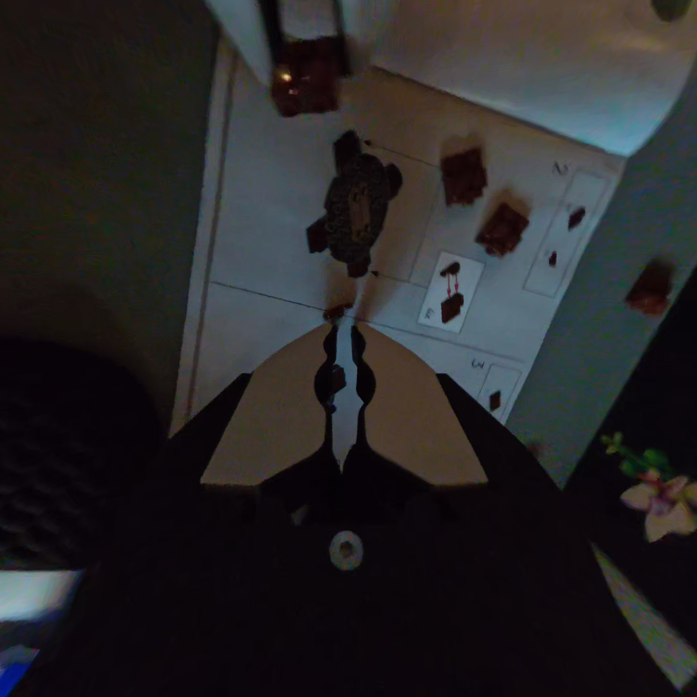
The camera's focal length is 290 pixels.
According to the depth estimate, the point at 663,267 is 14.5 centimetres from the camera.
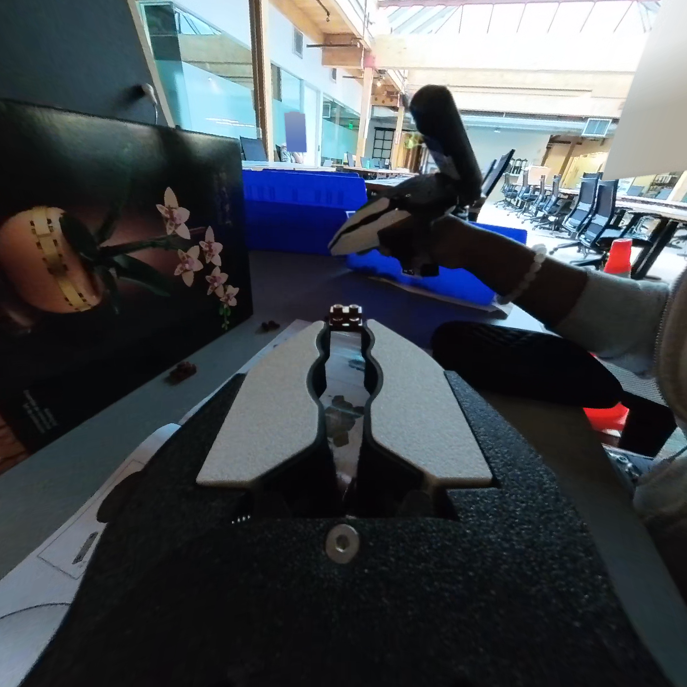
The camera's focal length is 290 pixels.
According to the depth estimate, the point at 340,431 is 22.6 centimetres from the camera.
